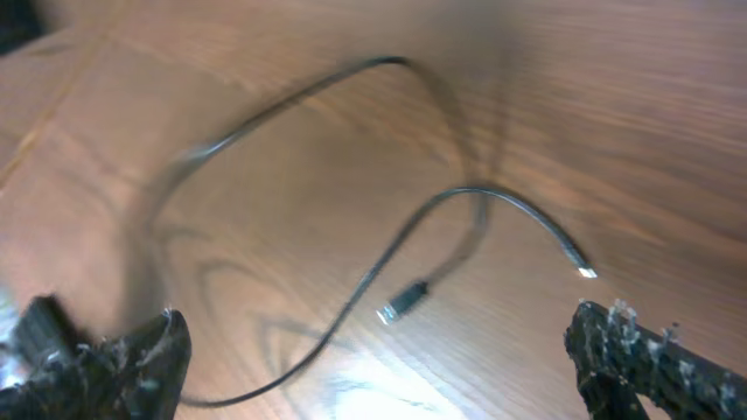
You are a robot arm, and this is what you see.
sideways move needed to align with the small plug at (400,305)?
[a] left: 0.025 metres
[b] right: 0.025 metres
b
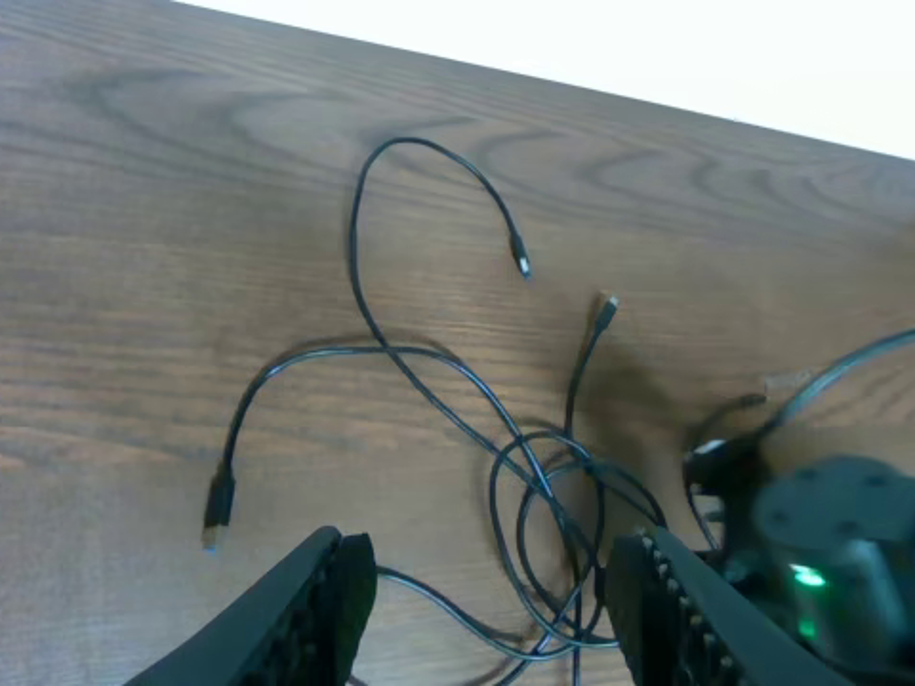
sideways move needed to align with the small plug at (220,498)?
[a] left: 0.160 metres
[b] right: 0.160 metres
a
